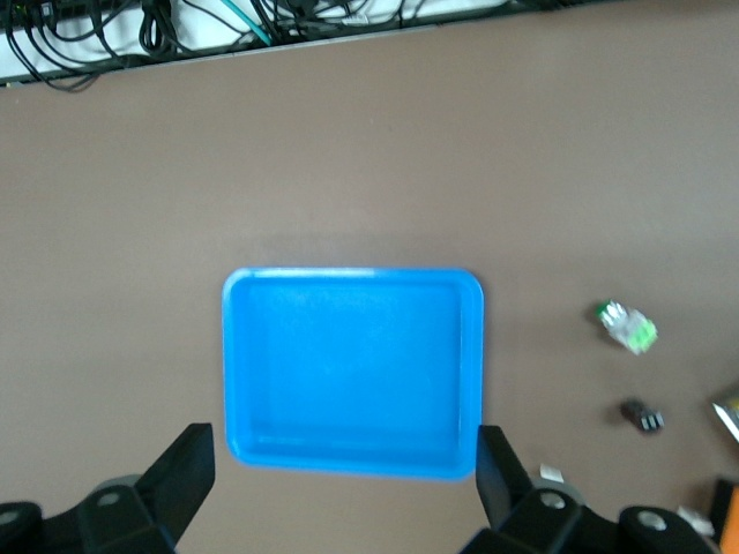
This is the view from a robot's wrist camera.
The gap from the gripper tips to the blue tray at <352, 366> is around 0.435 m.
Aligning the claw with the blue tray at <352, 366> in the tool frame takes 0.018 m to the left and 0.088 m down.
